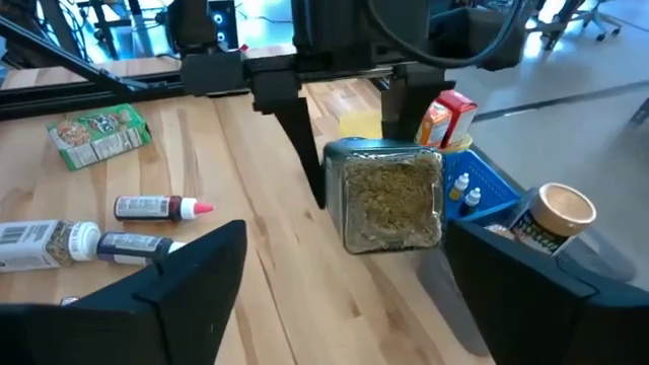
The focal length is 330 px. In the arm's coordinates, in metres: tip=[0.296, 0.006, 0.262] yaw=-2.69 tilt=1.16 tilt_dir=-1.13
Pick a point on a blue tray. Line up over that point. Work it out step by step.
Blue tray: at (496, 198)
Spot straight below the gripper: below the image
Error right in the image ≈ 0.241 m
Error up in the image ≈ 0.259 m
Image right, in the arm's axes = (cos(yaw), sin(yaw)) = (cos(-2.69), sin(-2.69)) = (-0.900, -0.436)
Image up, in the arm's axes = (-sin(yaw), cos(yaw)) = (0.436, -0.900)
Move = error right · image right + error up · image up = 0.241 · (-0.900, -0.436) + 0.259 · (0.436, -0.900) = (-0.104, -0.338) m
New position = tip + move = (0.296, 0.006) + (-0.104, -0.338) = (0.192, -0.332) m
Distance to move = √((-0.104)² + (-0.338)²) = 0.354 m
Lined up before moving (within 0.02 m)? 0.354 ≥ 0.02, so no
